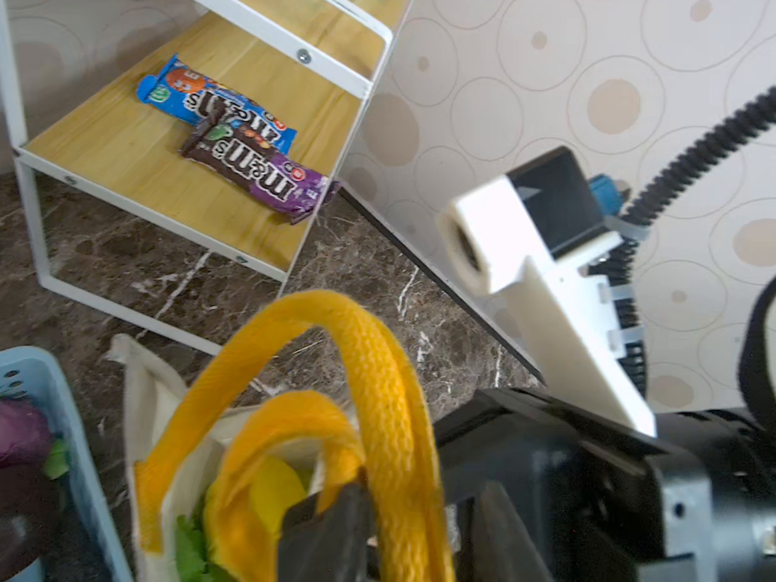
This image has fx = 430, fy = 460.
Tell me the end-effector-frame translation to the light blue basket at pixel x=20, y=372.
28.8 centimeters left / 11.7 centimeters down / 18.6 centimeters forward
